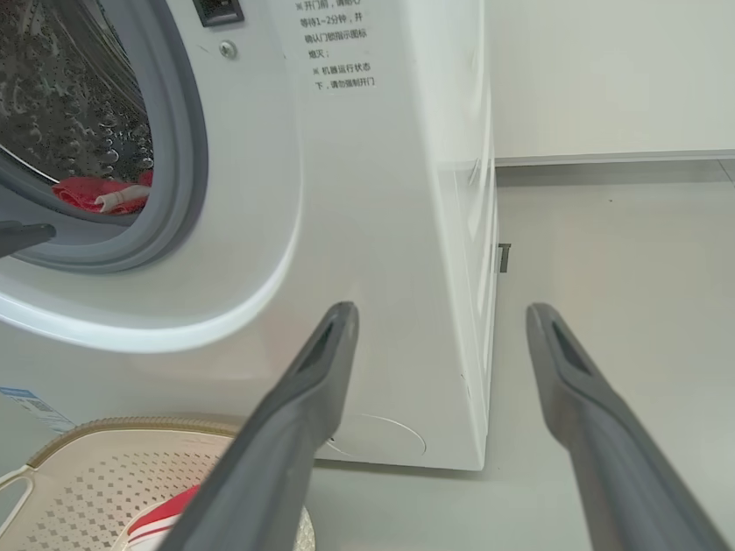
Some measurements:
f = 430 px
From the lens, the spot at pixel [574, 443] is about 3.0 in away.
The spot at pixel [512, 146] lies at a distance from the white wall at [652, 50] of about 10.5 in.
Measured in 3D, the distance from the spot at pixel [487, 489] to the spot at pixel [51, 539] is 17.5 in.
